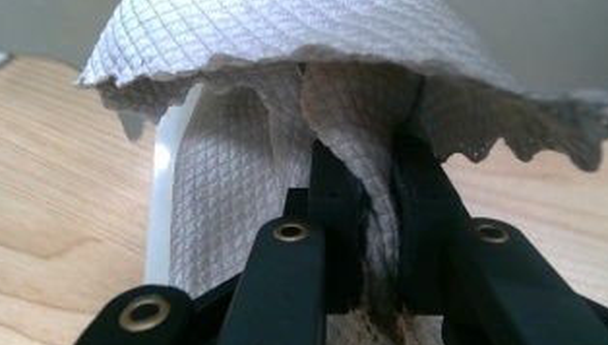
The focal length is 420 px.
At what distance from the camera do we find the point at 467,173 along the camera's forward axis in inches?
6.73

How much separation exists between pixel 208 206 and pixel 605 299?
141 mm

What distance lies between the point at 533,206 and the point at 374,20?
4.95 inches

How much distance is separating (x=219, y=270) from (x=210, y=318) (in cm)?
3.2

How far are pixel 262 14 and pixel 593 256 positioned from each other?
5.95 inches

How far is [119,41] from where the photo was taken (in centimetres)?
8.7

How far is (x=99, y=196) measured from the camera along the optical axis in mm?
171

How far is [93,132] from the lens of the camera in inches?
7.33

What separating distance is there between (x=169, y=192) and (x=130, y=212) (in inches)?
0.62

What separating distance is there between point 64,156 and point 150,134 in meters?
0.04

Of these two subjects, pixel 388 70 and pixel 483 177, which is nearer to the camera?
pixel 388 70

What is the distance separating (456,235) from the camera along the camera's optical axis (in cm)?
7.2

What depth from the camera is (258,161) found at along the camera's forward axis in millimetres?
106

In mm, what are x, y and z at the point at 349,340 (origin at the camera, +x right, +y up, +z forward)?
(9, -33, 84)

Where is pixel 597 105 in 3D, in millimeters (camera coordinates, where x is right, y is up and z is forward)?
(48, 11, 65)

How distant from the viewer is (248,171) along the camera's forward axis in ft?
0.35

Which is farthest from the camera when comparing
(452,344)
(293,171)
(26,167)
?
(26,167)

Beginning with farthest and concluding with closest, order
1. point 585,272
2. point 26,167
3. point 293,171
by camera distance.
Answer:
point 26,167 → point 585,272 → point 293,171

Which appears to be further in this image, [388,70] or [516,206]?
[516,206]

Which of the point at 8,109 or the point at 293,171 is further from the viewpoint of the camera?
the point at 8,109

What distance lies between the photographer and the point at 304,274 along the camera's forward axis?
0.210 feet

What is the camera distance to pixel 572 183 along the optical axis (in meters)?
0.17

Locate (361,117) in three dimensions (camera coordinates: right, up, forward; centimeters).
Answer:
(1.2, 1.1, 8.6)
